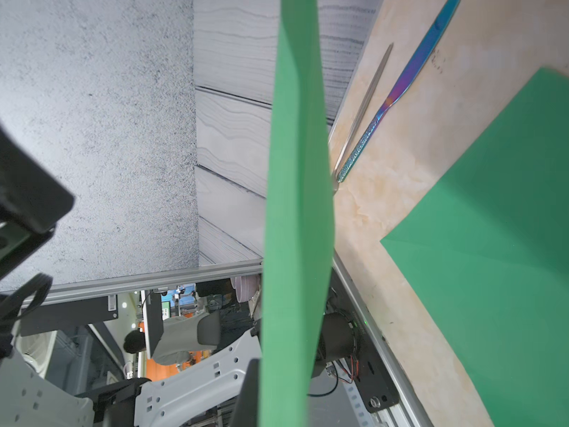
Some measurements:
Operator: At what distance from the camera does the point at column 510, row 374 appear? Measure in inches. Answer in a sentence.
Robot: The camera sees the point at column 510, row 374 at a depth of 8.1in.
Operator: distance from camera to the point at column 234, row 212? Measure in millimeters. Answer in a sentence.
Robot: The point at column 234, row 212 sits 547mm from the camera.
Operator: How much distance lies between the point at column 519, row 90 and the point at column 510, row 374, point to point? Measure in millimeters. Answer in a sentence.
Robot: The estimated distance from the point at column 510, row 374 to the point at column 519, row 90 is 209mm.
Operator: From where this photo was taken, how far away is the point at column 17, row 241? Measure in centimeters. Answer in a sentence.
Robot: The camera sees the point at column 17, row 241 at a depth of 9.7cm.
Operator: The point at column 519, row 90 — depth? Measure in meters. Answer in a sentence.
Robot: The depth of the point at column 519, row 90 is 0.199m.
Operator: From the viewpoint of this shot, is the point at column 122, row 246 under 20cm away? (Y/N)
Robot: N
